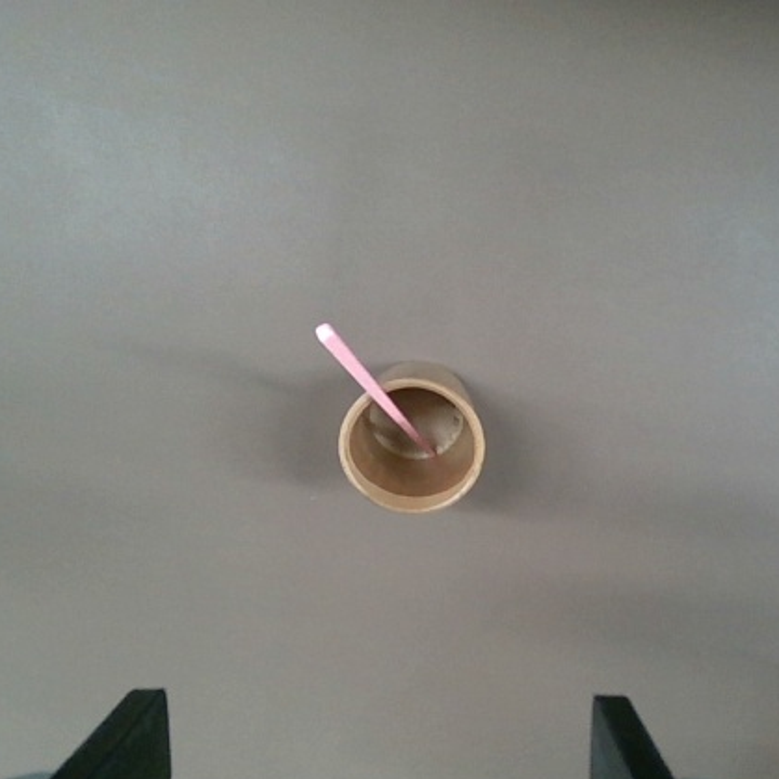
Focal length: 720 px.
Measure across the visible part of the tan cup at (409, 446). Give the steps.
True span ≈ 8.6 cm
Endpoints: (363, 493), (465, 390)
Span in the image = sqrt((465 - 363)^2 + (493 - 390)^2) = 145 px
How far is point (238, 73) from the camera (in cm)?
49.0
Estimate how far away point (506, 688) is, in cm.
58.4
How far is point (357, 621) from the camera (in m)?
0.573
